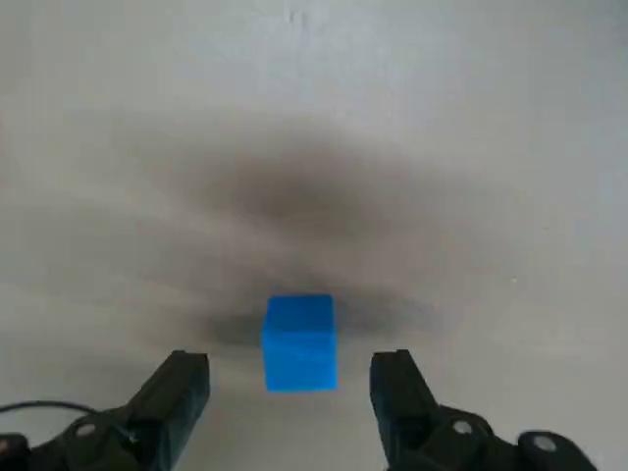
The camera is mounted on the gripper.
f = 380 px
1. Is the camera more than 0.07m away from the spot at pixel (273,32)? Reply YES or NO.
YES
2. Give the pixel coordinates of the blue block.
(301,342)
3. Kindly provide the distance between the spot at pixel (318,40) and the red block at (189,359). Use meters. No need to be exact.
not in this picture
